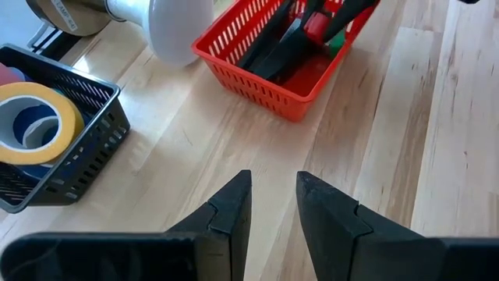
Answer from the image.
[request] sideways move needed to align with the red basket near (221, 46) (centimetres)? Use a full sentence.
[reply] The left/right displacement of the red basket near (221, 46) relative to the tool tip is 4.1 cm left.
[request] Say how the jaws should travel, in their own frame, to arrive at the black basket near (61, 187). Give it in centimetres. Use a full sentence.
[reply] The three-part move needed to put the fingertips on the black basket near (61, 187) is 15.9 cm left, 4.4 cm down and 7.4 cm forward.
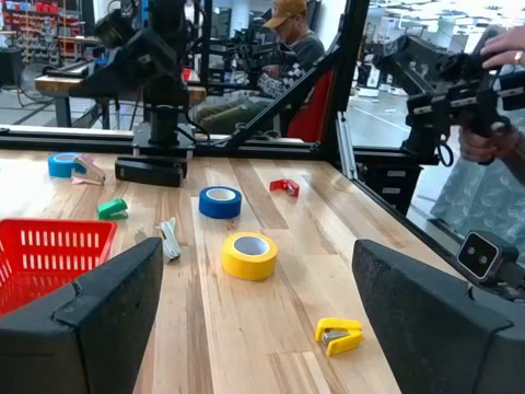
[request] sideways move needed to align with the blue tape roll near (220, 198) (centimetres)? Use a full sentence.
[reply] The left/right displacement of the blue tape roll near (220, 198) relative to the tool tip is 2.5 cm left.
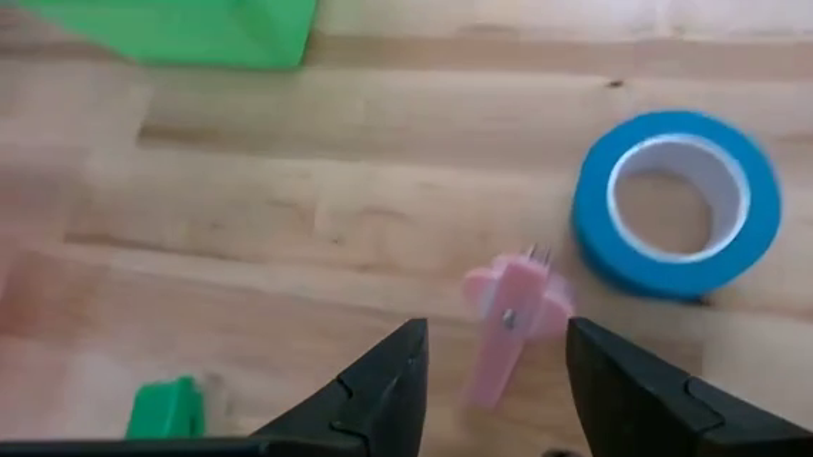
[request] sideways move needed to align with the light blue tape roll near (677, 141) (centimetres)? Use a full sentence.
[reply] The left/right displacement of the light blue tape roll relative to the tool tip is 5.9 cm right.
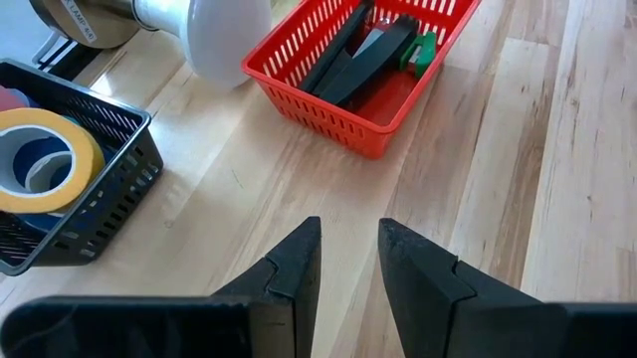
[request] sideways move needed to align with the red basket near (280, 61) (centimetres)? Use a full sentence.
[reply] The left/right displacement of the red basket near (280, 61) relative to the tool tip is 4.2 cm left.
